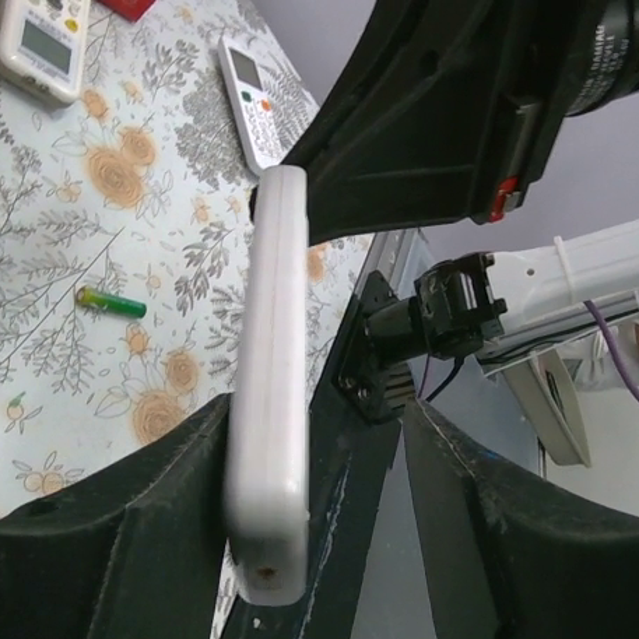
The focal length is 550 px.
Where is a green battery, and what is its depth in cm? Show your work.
Position in the image: (88, 297)
Endpoints: (76, 293), (144, 313)
Apparent size = √((144 - 76)² + (313 - 293)²) = 71 px
True size ≈ 4.3 cm
Depth = focal length × true size / apparent size = 550 × 4.3 / 71 = 33.3 cm
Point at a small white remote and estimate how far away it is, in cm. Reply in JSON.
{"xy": [41, 34], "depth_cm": 33.1}
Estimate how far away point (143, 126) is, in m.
0.414
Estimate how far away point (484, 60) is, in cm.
17.2
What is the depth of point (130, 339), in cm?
34.4
